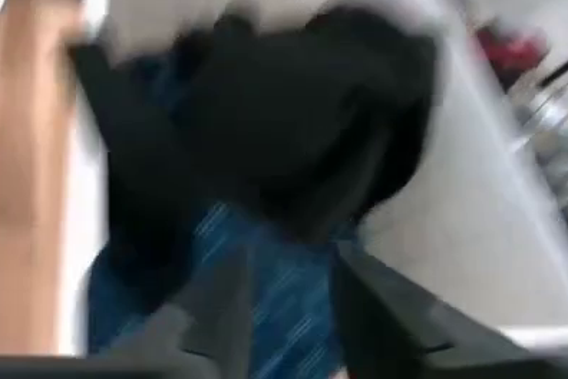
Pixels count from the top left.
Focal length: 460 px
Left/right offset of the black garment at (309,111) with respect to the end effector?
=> For the black garment at (309,111): 1 in right.
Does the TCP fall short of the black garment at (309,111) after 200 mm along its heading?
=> No.
